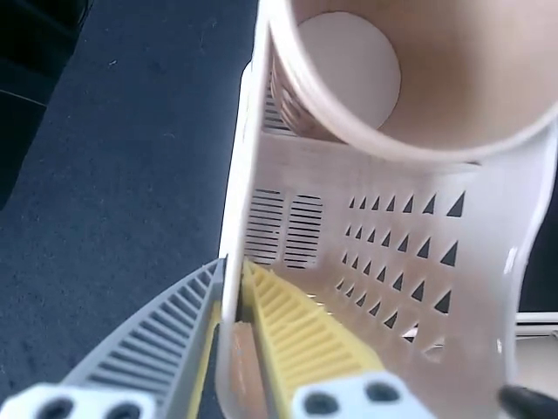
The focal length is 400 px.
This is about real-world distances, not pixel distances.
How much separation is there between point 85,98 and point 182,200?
132 mm

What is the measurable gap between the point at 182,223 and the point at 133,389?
23.8cm

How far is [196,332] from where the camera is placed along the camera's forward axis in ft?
0.317

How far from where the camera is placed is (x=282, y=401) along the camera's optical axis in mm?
78

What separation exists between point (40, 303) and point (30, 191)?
0.104 meters

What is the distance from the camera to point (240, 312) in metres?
0.119

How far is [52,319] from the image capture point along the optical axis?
0.364 m

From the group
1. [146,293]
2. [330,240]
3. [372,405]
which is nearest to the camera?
[372,405]

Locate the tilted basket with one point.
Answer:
[391, 263]

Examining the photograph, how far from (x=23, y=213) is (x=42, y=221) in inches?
0.97

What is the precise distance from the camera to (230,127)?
0.966 feet

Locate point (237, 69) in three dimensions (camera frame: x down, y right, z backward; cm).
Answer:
(-9.9, -2.3, -29.1)

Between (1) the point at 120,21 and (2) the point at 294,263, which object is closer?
(2) the point at 294,263

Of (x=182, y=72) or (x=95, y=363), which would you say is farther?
(x=182, y=72)

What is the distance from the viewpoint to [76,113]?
0.349 m

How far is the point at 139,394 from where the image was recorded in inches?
2.83

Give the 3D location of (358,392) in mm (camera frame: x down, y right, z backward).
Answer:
(35, 17, -75)

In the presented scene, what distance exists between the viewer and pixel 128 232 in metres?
0.330
